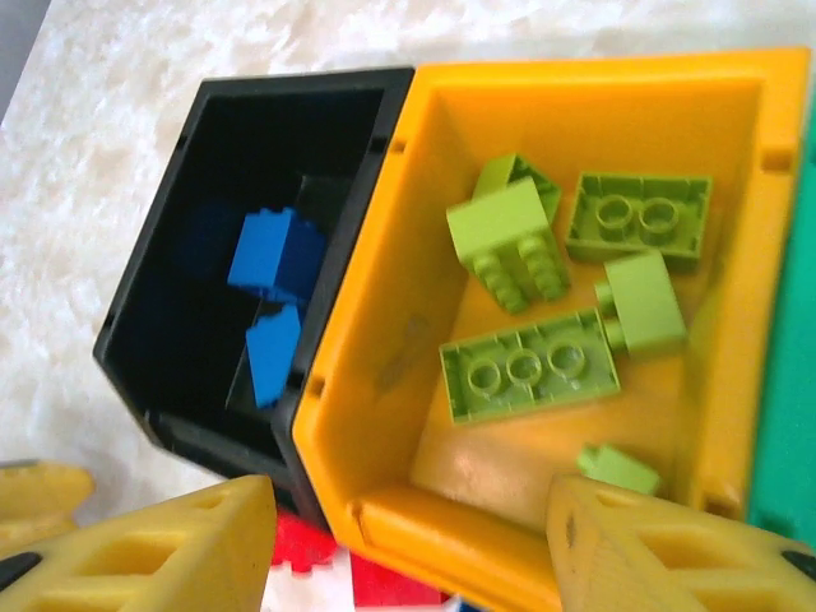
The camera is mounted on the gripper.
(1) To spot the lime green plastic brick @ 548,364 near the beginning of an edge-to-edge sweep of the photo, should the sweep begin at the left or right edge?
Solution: right
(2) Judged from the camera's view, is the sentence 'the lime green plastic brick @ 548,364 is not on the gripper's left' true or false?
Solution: true
